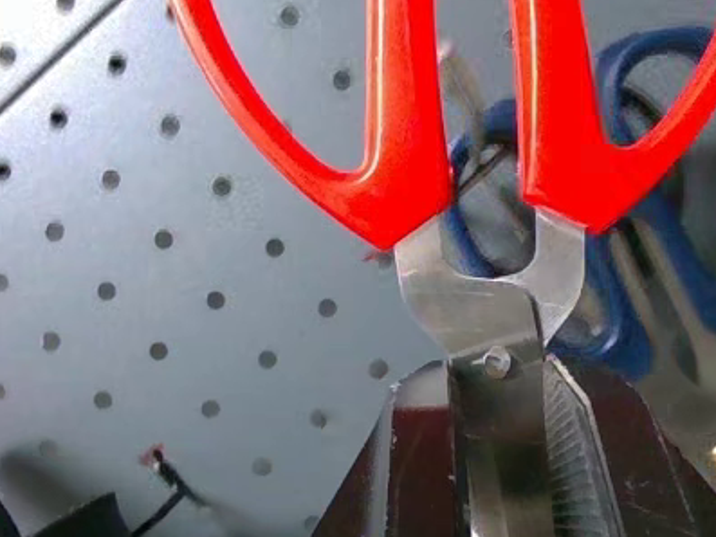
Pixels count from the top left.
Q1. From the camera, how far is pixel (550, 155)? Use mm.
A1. About 95 millimetres.

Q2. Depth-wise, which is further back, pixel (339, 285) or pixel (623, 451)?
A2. Pixel (339, 285).

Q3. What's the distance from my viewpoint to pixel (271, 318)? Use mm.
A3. About 244 millimetres.

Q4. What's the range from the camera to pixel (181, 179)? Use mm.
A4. About 248 millimetres.

